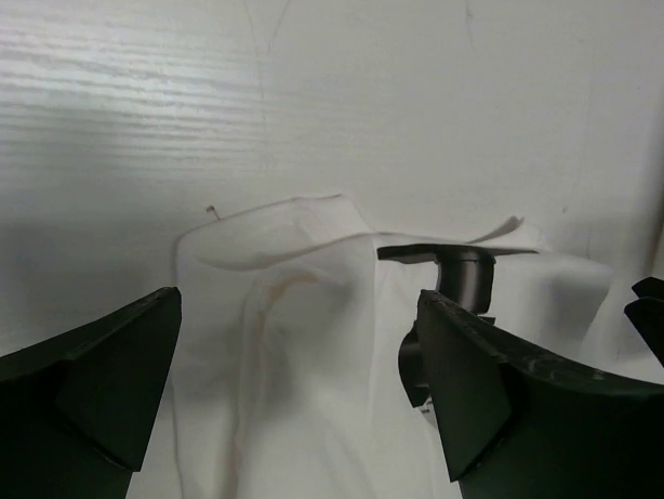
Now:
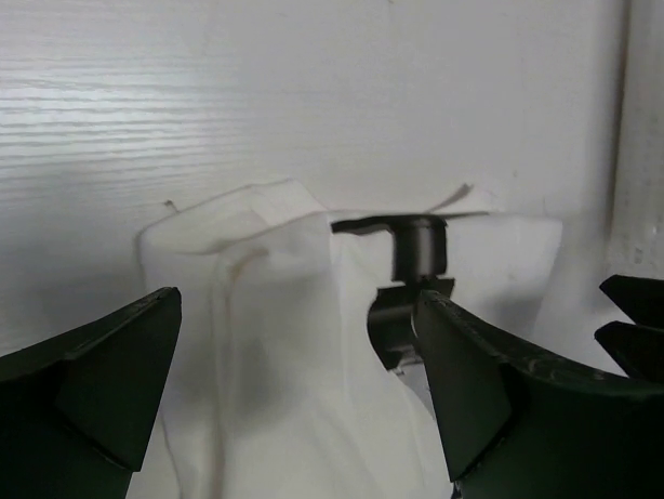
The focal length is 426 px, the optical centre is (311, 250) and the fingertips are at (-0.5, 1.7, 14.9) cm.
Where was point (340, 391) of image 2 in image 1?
[361, 418]
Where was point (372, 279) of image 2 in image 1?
[411, 311]
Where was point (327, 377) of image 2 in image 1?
[349, 402]
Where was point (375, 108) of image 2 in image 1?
[436, 128]
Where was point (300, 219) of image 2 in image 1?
[345, 239]
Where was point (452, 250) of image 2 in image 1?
[497, 288]
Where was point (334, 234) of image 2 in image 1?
[380, 260]
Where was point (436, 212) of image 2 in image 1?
[482, 244]
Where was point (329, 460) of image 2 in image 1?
[339, 486]
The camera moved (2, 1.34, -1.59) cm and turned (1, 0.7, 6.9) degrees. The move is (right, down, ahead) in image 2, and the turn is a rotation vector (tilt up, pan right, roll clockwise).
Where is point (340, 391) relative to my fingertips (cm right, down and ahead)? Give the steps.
Match in image 1: (361, 418)
Lens distortion: small
Without the rotation = (361, 418) rotated by (-1, -0.7, -6.9) degrees = (376, 419)
Disparity in x = 376 − 340 = 36 px
Pixels from centre = 376 − 311 = 65 px
Depth = (focal length × move right − pixels from centre × move ahead) ÷ disparity = (426 × 2 − 65 × (-1.59)) ÷ 36 = (852 − (-103.35)) ÷ 36 = 955.35 ÷ 36 = 26.5 cm
Right of the camera = (x − centre x) × depth ÷ focal length = (340 − 311) × 26.5 ÷ 426 = 1.8 cm
Down from the camera = (y − centre y) × depth ÷ focal length = (391 − 250) × 26.5 ÷ 426 = 8.8 cm
From the fingertips = (right, down, depth) − fingertips = (1.8, 8.8, 26.5) − (-0.5, 1.7, 14.9) = (2.3, 7.1, 11.6) cm
If I closed now, would that point be between the fingertips? no
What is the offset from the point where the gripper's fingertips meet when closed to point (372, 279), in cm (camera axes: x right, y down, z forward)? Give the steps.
Match in image 1: (411, 311)
Lens distortion: small
Without the rotation = (411, 311) rotated by (-1, -0.7, -6.9) degrees = (413, 306)
Disparity in x = 413 − 372 = 41 px
Pixels from centre = 413 − 311 = 102 px
Depth = (focal length × move right − pixels from centre × move ahead) ÷ disparity = (426 × 2 − 102 × (-1.59)) ÷ 41 = (852 − (-162.18)) ÷ 41 = 1014.18 ÷ 41 = 24.7 cm
Right of the camera = (x − centre x) × depth ÷ focal length = (372 − 311) × 24.7 ÷ 426 = 3.5 cm
Down from the camera = (y − centre y) × depth ÷ focal length = (279 − 250) × 24.7 ÷ 426 = 1.7 cm
From the fingertips = (right, down, depth) − fingertips = (3.5, 1.7, 24.7) − (-0.5, 1.7, 14.9) = (4.0, 0.0, 9.8) cm
If I closed now, would that point be between the fingertips? no
